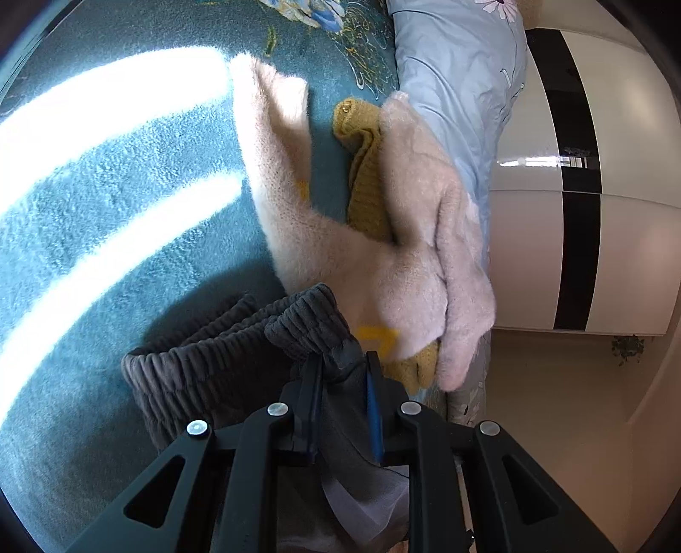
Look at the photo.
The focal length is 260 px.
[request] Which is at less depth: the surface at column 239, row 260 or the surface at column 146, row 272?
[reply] The surface at column 146, row 272
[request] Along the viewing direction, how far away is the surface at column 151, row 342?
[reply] Around 11.2 cm
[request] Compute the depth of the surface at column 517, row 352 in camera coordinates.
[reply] Around 252.0 cm
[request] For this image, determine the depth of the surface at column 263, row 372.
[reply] Around 12.3 cm
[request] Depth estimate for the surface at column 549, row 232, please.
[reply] Around 115.2 cm
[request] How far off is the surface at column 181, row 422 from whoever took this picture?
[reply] Around 9.3 cm
